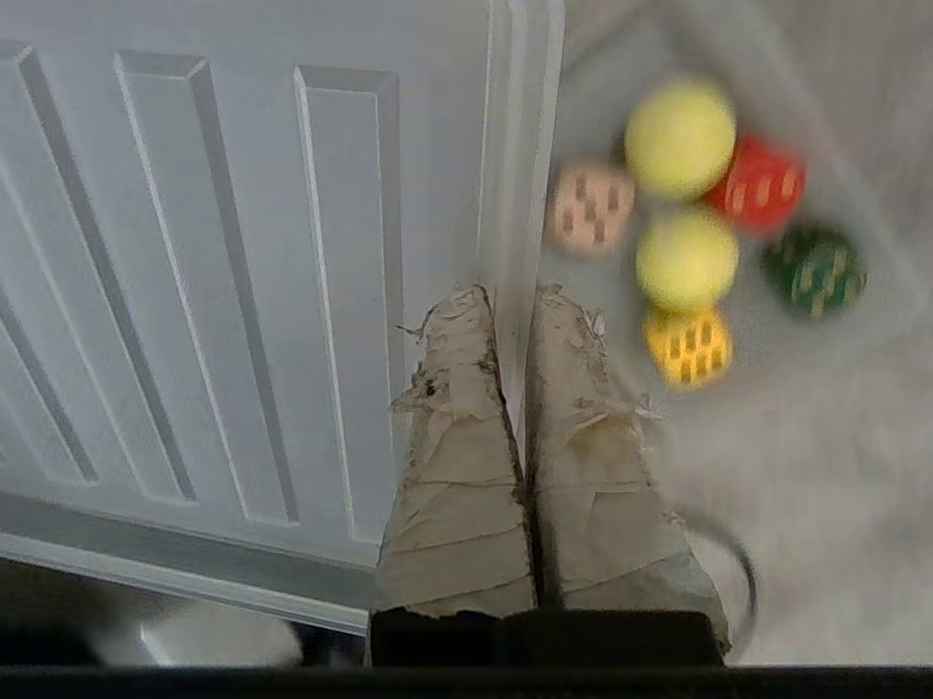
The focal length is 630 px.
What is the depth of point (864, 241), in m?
0.433
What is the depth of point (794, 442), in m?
0.506
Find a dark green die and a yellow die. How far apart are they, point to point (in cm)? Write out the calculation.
Dark green die: at (811, 262), depth ≈ 39.0 cm
Yellow die: at (689, 338), depth ≈ 41.4 cm
Offset across the image ≈ 8.2 cm
Depth offset = 41.4 - 39.0 = 2.4 cm
Total distance = √(offset across the image² + depth offset²) = √(8.2² + 2.4²) = 8.5 cm
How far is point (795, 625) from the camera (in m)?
0.589
